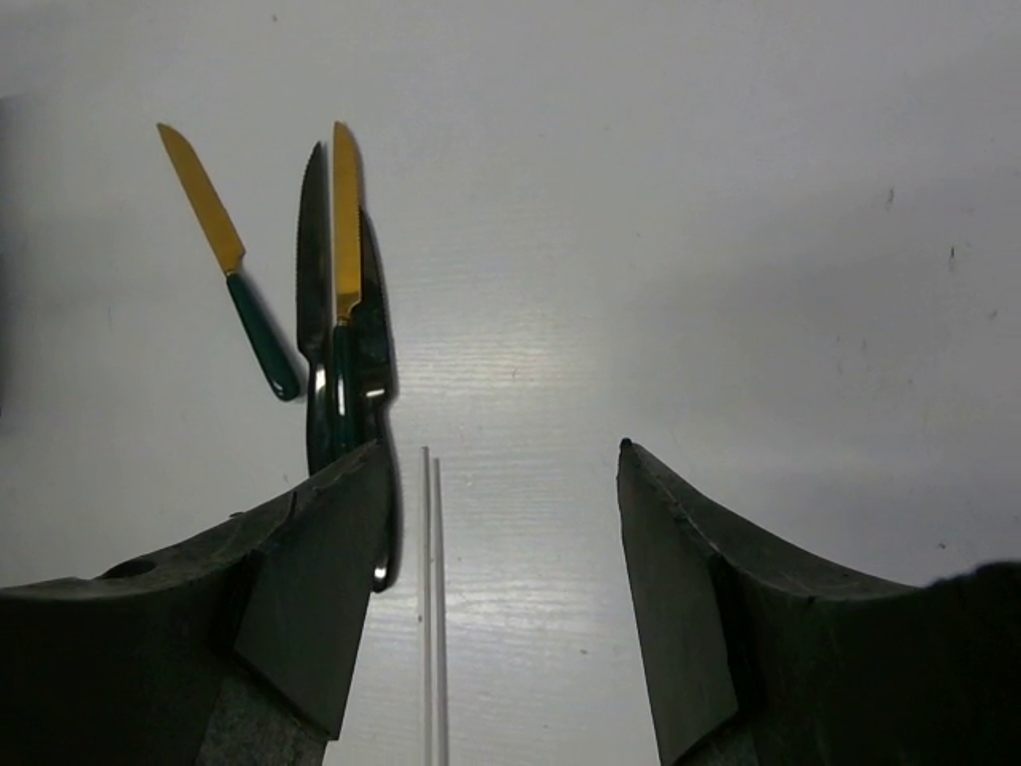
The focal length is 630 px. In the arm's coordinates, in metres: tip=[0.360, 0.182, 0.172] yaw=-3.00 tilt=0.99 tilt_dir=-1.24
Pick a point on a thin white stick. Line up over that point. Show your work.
Thin white stick: pixel (426, 482)
Spot straight below the gripper: (609, 445)
Error right in the picture ≈ -0.095 m
Error up in the picture ≈ -0.019 m
Picture right, in the arm's axes = (cos(yaw), sin(yaw)) = (cos(-3.00), sin(-3.00)) = (-0.990, -0.141)
Picture up, in the arm's axes = (-sin(yaw), cos(yaw)) = (0.141, -0.990)
Move = error right × picture right + error up × picture up = -0.095 × (-0.990, -0.141) + (-0.019) × (0.141, -0.990) = (0.091, 0.032) m
New position = tip + move = (0.360, 0.182) + (0.091, 0.032) = (0.451, 0.214) m
Distance to move = √(0.091² + 0.032²) = 0.096 m
Lined up before the move (within 0.02 m)? 0.096 ≥ 0.02, so no
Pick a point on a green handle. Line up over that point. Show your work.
Green handle: pixel (272, 355)
Spot straight below the gripper: (609, 445)
Error right in the picture ≈ -0.183 m
Error up in the picture ≈ 0.049 m
Picture right, in the arm's axes = (cos(yaw), sin(yaw)) = (cos(-3.00), sin(-3.00)) = (-0.990, -0.141)
Picture up, in the arm's axes = (-sin(yaw), cos(yaw)) = (0.141, -0.990)
Move = error right × picture right + error up × picture up = -0.183 × (-0.990, -0.141) + 0.049 × (0.141, -0.990) = (0.188, -0.023) m
New position = tip + move = (0.360, 0.182) + (0.188, -0.023) = (0.548, 0.159) m
Distance to move = √(0.188² + (-0.023)²) = 0.189 m
Lined up before the move (within 0.02 m)? 0.189 ≥ 0.02, so no
